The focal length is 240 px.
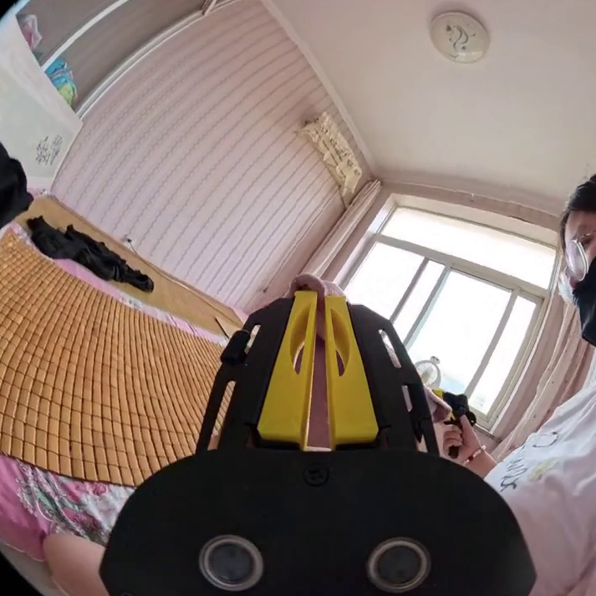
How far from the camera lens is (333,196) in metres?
2.611

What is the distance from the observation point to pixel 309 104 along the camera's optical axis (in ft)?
6.403

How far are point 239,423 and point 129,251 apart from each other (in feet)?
6.508

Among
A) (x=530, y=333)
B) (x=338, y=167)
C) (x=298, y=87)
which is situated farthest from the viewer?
(x=338, y=167)

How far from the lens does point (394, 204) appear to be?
2.788 m

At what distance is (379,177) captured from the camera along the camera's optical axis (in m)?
2.807

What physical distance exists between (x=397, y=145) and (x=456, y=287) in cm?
172.2

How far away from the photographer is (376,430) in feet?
0.199

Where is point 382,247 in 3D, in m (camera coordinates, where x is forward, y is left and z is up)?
(2.687, -1.014, 0.617)

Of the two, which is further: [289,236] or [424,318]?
[289,236]

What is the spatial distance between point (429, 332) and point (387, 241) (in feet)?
4.108

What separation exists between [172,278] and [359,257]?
2.008m

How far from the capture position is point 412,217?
8.664ft

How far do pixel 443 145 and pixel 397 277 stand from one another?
147.7cm

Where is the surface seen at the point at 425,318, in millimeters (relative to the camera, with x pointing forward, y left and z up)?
(1969, -1165, -193)

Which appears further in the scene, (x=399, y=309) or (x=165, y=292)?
(x=399, y=309)

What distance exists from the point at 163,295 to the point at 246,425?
1.502m

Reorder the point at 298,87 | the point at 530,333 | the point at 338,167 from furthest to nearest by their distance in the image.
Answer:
1. the point at 338,167
2. the point at 298,87
3. the point at 530,333

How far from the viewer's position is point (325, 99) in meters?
2.006

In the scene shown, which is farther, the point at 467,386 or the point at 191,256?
the point at 191,256

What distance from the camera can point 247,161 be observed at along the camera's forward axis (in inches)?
75.00

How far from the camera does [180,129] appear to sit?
1.477 meters

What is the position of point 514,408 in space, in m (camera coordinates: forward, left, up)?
(1.168, -1.588, -0.859)
